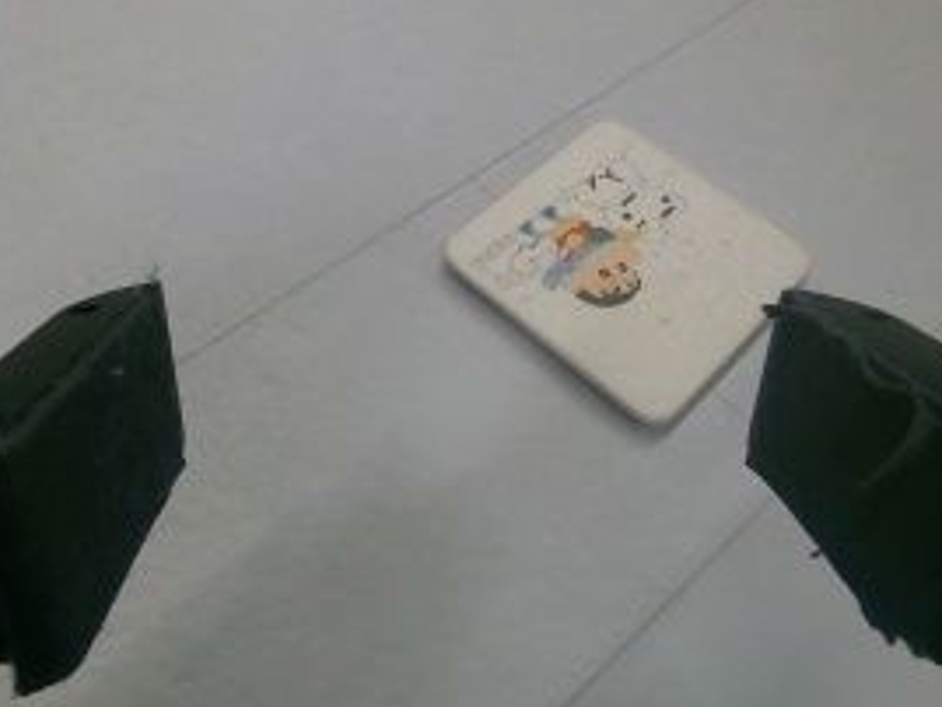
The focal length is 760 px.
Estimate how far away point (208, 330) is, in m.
0.149
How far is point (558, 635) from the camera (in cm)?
12.3
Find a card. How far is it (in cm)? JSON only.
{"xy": [625, 260], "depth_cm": 15.4}
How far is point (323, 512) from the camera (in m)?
0.132
